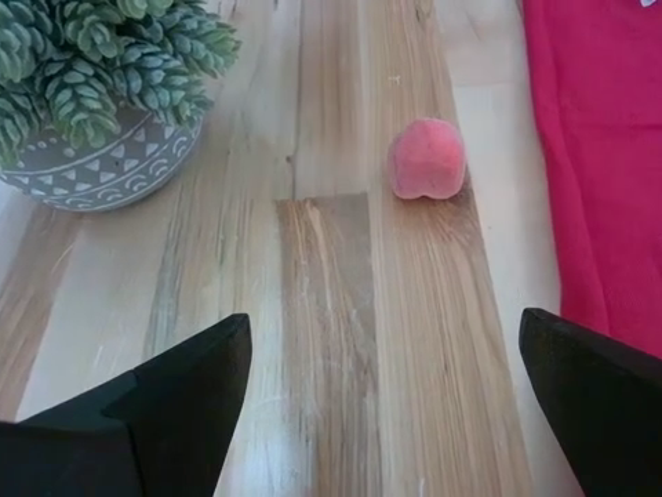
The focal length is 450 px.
The spot at (x=606, y=378) sits 0.074 m from the camera.
The real-world distance between the spot at (x=315, y=109) and the spot at (x=105, y=116) is approximately 0.110 m.
The photo places the spot at (x=105, y=116) at a depth of 0.133 m.
The depth of the spot at (x=175, y=441) is 0.070 m.
